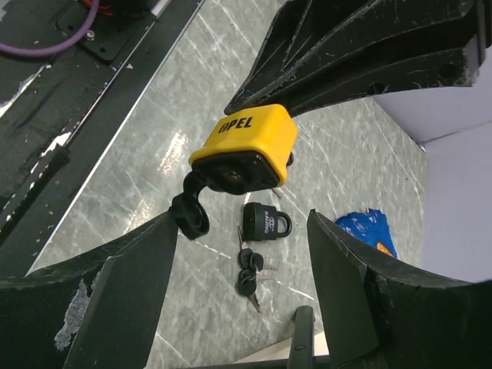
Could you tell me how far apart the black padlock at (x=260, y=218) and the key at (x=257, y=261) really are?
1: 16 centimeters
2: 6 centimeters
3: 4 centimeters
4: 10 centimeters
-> 2: 6 centimeters
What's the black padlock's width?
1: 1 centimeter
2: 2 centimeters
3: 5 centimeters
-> 3: 5 centimeters
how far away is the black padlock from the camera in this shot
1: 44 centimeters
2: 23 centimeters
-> 1: 44 centimeters
